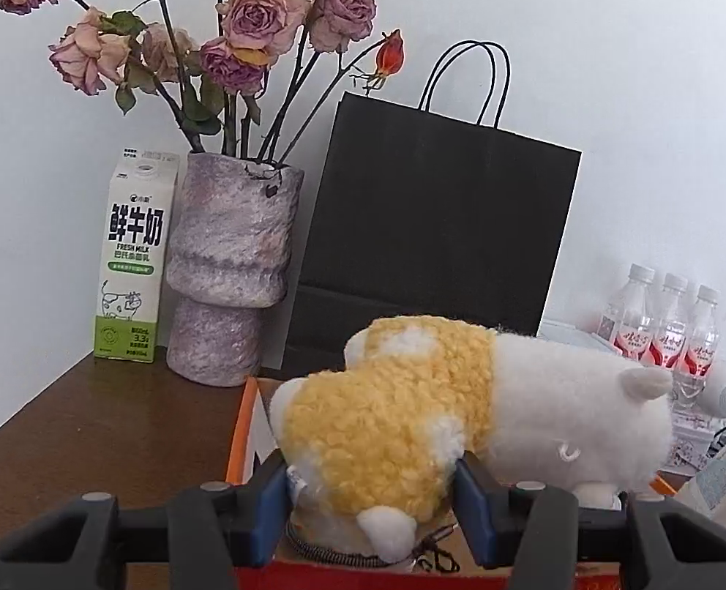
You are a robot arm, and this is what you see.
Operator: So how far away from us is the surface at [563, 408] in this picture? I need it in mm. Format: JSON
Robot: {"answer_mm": 150}
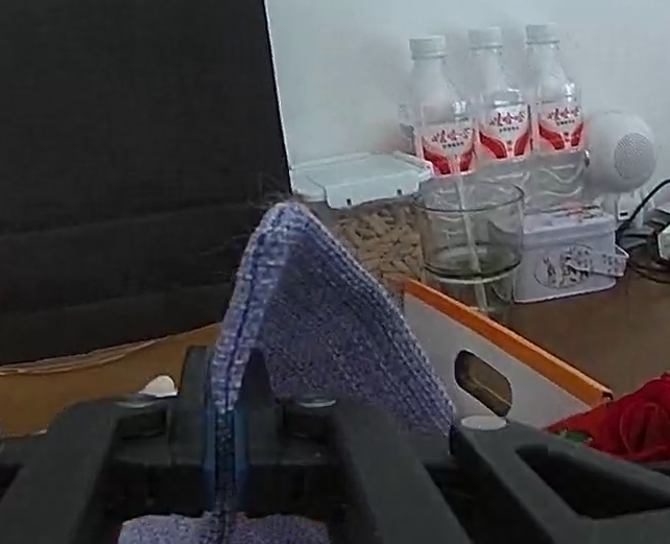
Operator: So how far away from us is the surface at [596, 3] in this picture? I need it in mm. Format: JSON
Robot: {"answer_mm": 747}
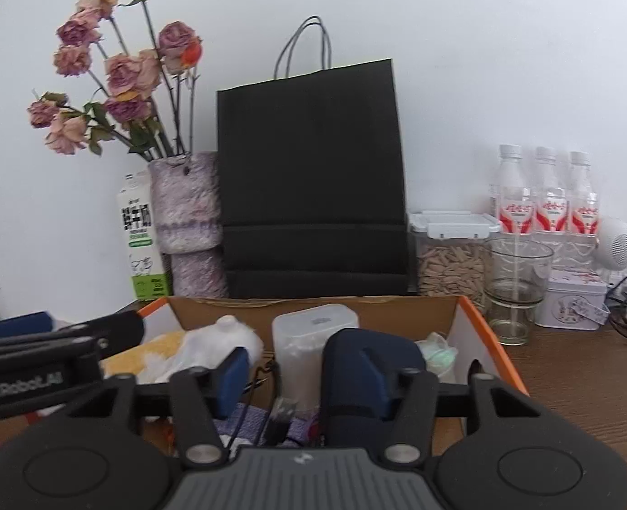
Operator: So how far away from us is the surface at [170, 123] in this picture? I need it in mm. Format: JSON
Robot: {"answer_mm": 477}
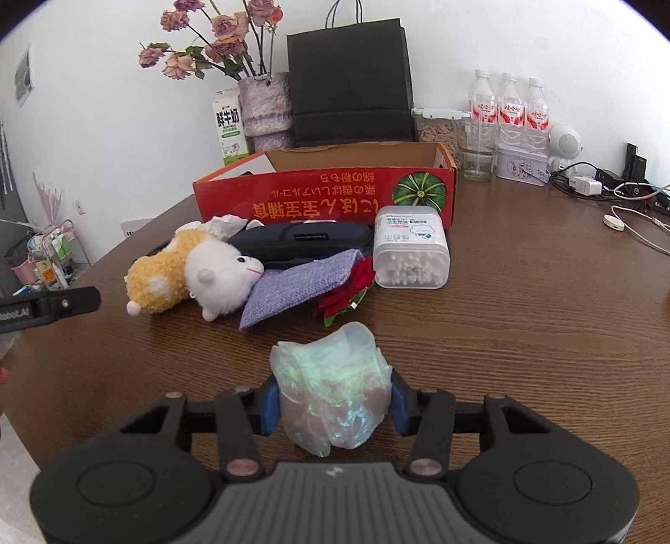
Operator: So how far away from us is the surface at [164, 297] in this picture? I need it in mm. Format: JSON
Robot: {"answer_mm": 257}
